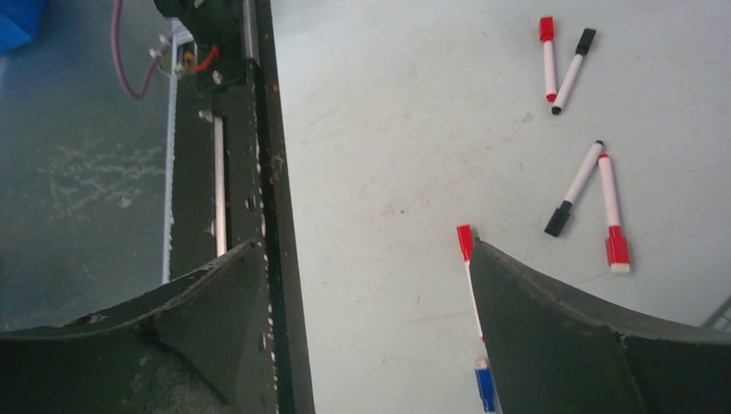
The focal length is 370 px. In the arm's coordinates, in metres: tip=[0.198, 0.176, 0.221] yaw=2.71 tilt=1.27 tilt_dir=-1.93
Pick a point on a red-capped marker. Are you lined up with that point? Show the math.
Red-capped marker: at (617, 252)
Going straight down, the gripper lands at: (416, 308)
Gap right in the image ~ 0.172 m
Gap up in the image ~ 0.040 m
Image right, in the arm's axes = (cos(yaw), sin(yaw)) = (cos(2.71), sin(2.71)) = (-0.908, 0.418)
Image up, in the arm's axes = (-sin(yaw), cos(yaw)) = (-0.418, -0.908)
Move = gap right * image right + gap up * image up = 0.172 * (-0.908, 0.418) + 0.040 * (-0.418, -0.908) = (-0.173, 0.036) m
Target = tip + move = (0.198, 0.176) + (-0.173, 0.036) = (0.025, 0.212) m
Distance to move = sqrt((-0.173)**2 + 0.036**2) = 0.177 m
Lined up (within 0.02 m)? 0.177 >= 0.02, so no
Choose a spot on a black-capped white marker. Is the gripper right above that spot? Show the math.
Black-capped white marker: at (587, 36)
Going straight down, the gripper lands at: (416, 308)
Gap right in the image ~ 0.193 m
Gap up in the image ~ 0.269 m
Image right, in the arm's axes = (cos(yaw), sin(yaw)) = (cos(2.71), sin(2.71)) = (-0.908, 0.418)
Image up, in the arm's axes = (-sin(yaw), cos(yaw)) = (-0.418, -0.908)
Move = gap right * image right + gap up * image up = 0.193 * (-0.908, 0.418) + 0.269 * (-0.418, -0.908) = (-0.288, -0.164) m
Target = tip + move = (0.198, 0.176) + (-0.288, -0.164) = (-0.090, 0.012) m
Distance to move = sqrt((-0.288)**2 + (-0.164)**2) = 0.331 m
Lined up (within 0.02 m)? 0.331 >= 0.02, so no
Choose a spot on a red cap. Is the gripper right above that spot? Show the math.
Red cap: at (546, 21)
Going straight down, the gripper lands at: (416, 308)
Gap right in the image ~ 0.158 m
Gap up in the image ~ 0.300 m
Image right, in the arm's axes = (cos(yaw), sin(yaw)) = (cos(2.71), sin(2.71)) = (-0.908, 0.418)
Image up, in the arm's axes = (-sin(yaw), cos(yaw)) = (-0.418, -0.908)
Move = gap right * image right + gap up * image up = 0.158 * (-0.908, 0.418) + 0.300 * (-0.418, -0.908) = (-0.269, -0.206) m
Target = tip + move = (0.198, 0.176) + (-0.269, -0.206) = (-0.071, -0.030) m
Distance to move = sqrt((-0.269)**2 + (-0.206)**2) = 0.339 m
Lined up (within 0.02 m)? 0.339 >= 0.02, so no
